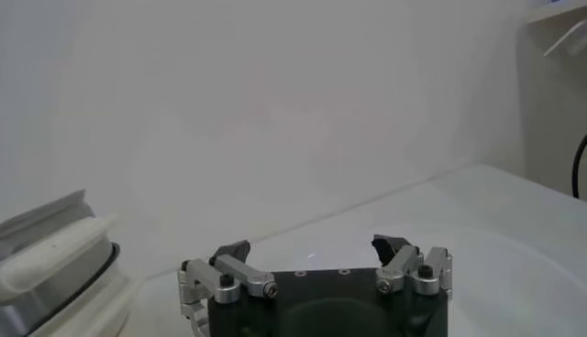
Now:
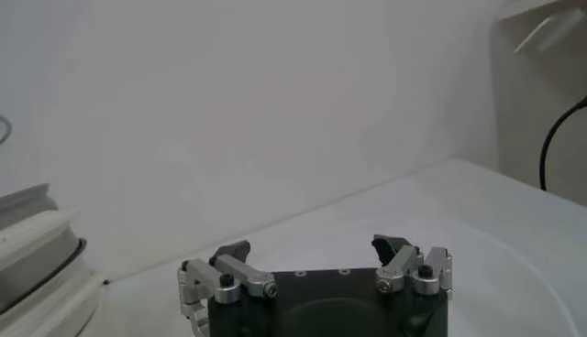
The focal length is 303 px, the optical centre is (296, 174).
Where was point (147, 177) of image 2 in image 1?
[171, 181]
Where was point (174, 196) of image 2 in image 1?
[197, 200]
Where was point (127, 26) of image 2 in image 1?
[155, 34]
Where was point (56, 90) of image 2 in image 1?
[85, 96]
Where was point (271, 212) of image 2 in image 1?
[292, 217]
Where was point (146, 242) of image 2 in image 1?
[168, 245]
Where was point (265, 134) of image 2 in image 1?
[288, 139]
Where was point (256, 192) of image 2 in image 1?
[277, 197]
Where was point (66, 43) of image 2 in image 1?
[96, 51]
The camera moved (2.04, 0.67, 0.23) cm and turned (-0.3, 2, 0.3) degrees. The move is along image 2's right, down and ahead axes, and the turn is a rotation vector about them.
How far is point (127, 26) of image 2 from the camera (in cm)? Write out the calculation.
Same point in image 1: (155, 34)
Lens distortion: small
Corrected for the turn = (155, 34) rotated by (0.3, -2, -0.3) degrees = (141, 30)
Parallax in x = 141 - 127 = 14 px
Pixels from centre = 141 - 296 = -155 px
Depth = (focal length · move right - pixels from centre · move ahead) / parallax = (303 · 2.04 - (-155) · 0.23) / 14 = (618.12 - (-35.65)) / 14 = 653.77 / 14 = 46.7 cm
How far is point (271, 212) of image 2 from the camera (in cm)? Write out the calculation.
Same point in image 1: (292, 217)
Lens distortion: small
Corrected for the turn = (292, 217) rotated by (0.3, -2, -0.3) degrees = (282, 215)
Parallax in x = 282 - 271 = 11 px
Pixels from centre = 282 - 296 = -14 px
Depth = (focal length · move right - pixels from centre · move ahead) / parallax = (303 · 2.04 - (-14) · 0.23) / 11 = (618.12 - (-3.22)) / 11 = 621.34 / 11 = 56.5 cm
